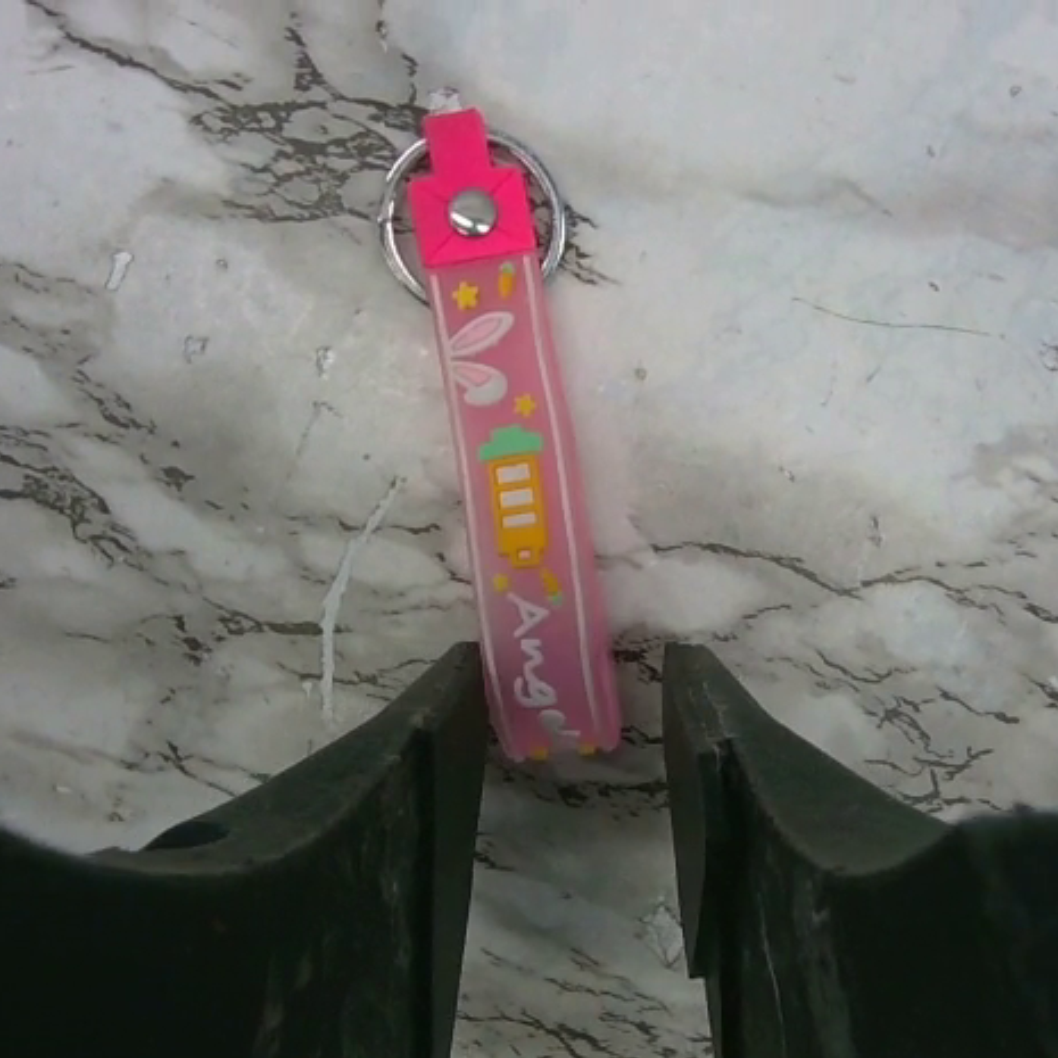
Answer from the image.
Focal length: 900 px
### Tell me the actual length of the pink tag @ (x=538, y=597).
a. 5.8 cm
b. 10.2 cm
b

### The pink tag @ (x=538, y=597) width?
1.8 cm

### Let me know the depth of the pink tag @ (x=538, y=597).
a. 29.4 cm
b. 14.3 cm
b

